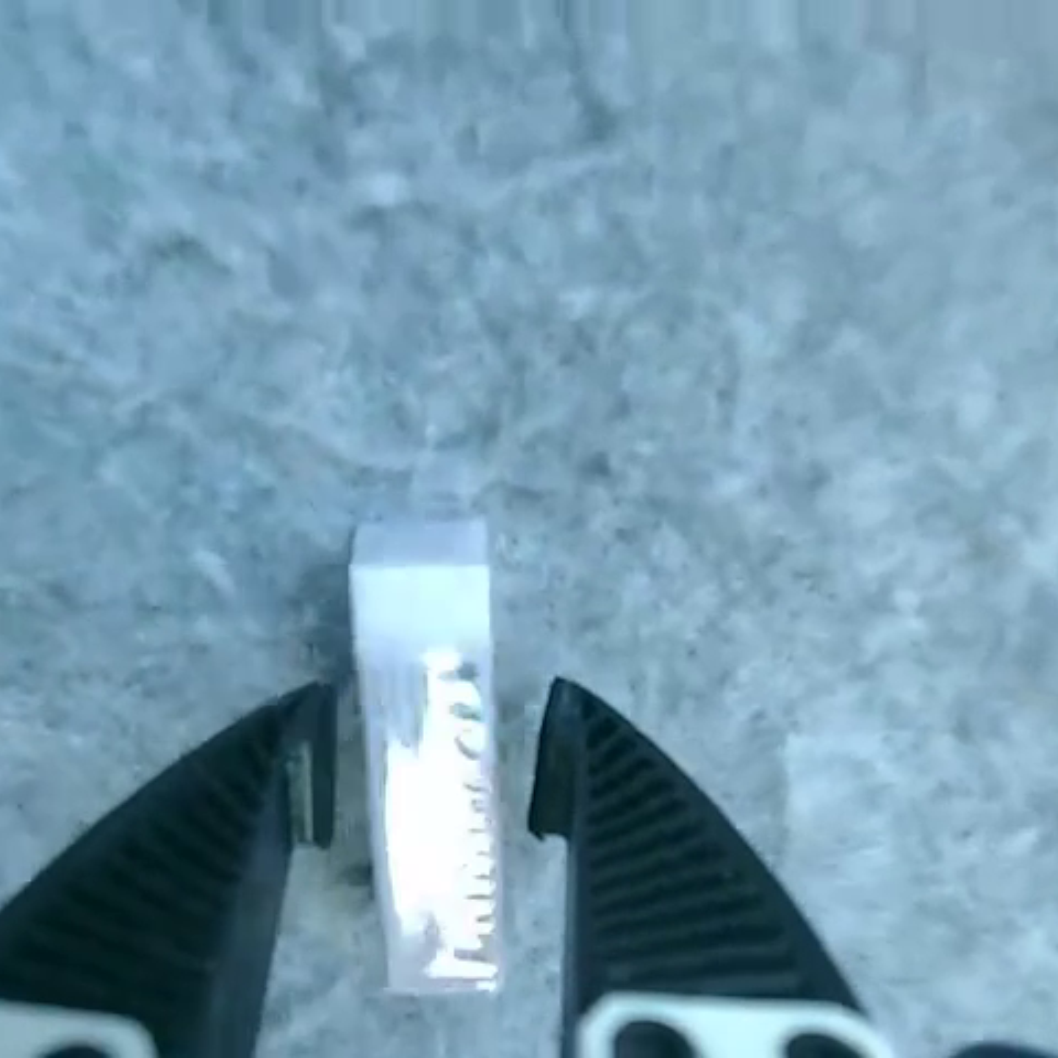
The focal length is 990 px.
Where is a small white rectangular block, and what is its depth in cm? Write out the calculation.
Pixel: (424, 836)
Edges: (366, 761), (496, 755)
Size in pixels = √((496 − 366)² + (761 − 755)²) = 130 px
True size ≈ 1.5 cm
Distance = focal length × true size ÷ size in pixels = 990 × 1.5 ÷ 130 = 11.4 cm
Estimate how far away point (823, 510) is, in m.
0.119
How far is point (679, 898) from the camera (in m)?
0.091
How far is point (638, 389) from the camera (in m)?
0.114
